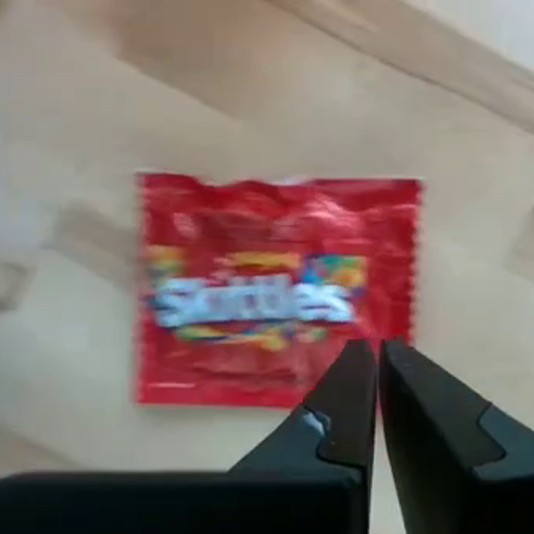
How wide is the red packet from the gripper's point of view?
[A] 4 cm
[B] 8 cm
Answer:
B
